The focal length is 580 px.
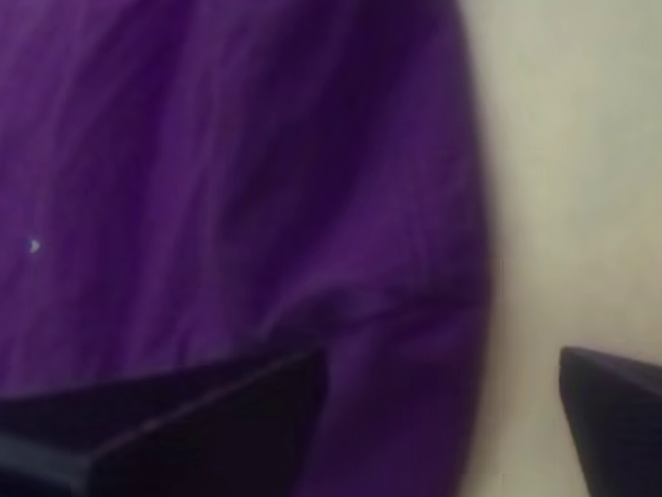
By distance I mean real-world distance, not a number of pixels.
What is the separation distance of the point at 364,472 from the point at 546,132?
0.321 ft

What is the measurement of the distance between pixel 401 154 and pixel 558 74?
49 millimetres

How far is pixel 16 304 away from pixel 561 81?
0.723ft

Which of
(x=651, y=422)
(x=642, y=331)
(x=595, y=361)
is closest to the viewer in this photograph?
(x=651, y=422)

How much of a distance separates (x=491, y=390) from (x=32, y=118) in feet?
0.69

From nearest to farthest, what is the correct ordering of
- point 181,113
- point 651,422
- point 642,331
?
point 651,422
point 642,331
point 181,113

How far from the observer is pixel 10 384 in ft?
0.71

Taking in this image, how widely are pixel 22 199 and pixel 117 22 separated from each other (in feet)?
0.27

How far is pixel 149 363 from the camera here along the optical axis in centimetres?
18.4

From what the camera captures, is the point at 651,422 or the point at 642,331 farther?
the point at 642,331

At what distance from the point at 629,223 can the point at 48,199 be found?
8.11 inches

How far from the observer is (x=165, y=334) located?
0.18 meters

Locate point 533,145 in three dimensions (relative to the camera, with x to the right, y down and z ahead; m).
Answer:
(0.051, -0.026, 0.141)

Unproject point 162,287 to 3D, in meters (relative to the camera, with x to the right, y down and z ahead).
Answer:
(-0.056, 0.013, 0.184)

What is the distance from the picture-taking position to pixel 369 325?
0.13m

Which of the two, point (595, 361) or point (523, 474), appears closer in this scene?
point (595, 361)

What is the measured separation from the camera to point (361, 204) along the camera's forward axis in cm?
13.4

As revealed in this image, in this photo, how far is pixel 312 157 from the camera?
134mm

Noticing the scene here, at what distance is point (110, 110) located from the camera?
20.2cm

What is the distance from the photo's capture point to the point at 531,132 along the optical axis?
5.55 inches

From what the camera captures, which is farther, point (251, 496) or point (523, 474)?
point (523, 474)

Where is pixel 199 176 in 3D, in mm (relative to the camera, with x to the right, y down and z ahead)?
(-42, -22, 181)

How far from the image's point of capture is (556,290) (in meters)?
0.14
